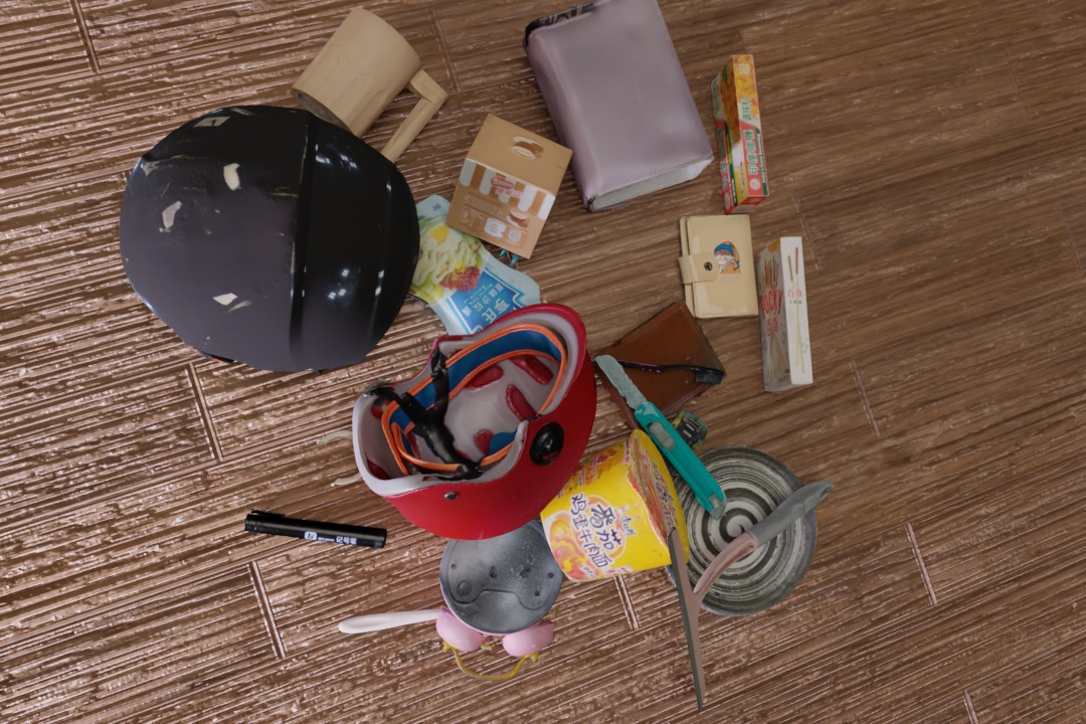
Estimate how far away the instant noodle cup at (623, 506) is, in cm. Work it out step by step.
Edge pixels: (593, 453), (633, 573)
True size ≈ 12.4 cm
Size in pixels = sqrt((633 - 593)^2 + (573 - 453)^2) = 126 px
Focal length ≈ 920 px
Distance from the camera = focal length * true size / size in pixels = 920 * 12.4 / 126 = 90.5 cm
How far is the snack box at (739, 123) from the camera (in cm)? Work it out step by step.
Edge pixels: (732, 56), (749, 210)
True size ≈ 17.1 cm
Size in pixels = sqrt((749 - 732)^2 + (210 - 56)^2) = 155 px
Distance from the camera = focal length * true size / size in pixels = 920 * 17.1 / 155 = 101.5 cm
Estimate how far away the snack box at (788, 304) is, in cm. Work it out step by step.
Edge pixels: (778, 239), (789, 389)
True size ≈ 16.3 cm
Size in pixels = sqrt((789 - 778)^2 + (389 - 239)^2) = 150 px
Distance from the camera = focal length * true size / size in pixels = 920 * 16.3 / 150 = 100.0 cm
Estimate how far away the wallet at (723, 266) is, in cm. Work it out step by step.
Edge pixels: (718, 214), (718, 318)
True size ≈ 11.4 cm
Size in pixels = 318 - 214 = 104 px
Distance from the camera = focal length * true size / size in pixels = 920 * 11.4 / 104 = 100.8 cm
